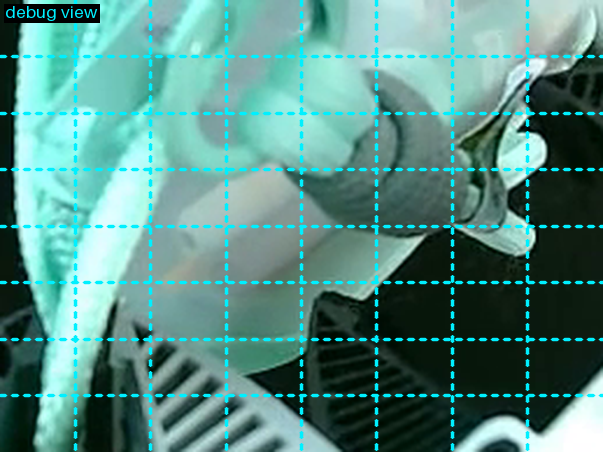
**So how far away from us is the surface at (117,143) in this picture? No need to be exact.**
approx. 5 inches

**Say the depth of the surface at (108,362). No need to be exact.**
approx. 5 inches

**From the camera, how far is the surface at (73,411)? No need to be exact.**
approx. 5 inches

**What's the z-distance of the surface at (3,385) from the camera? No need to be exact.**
approx. 5 inches

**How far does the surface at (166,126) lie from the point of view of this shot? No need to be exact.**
approx. 5 inches

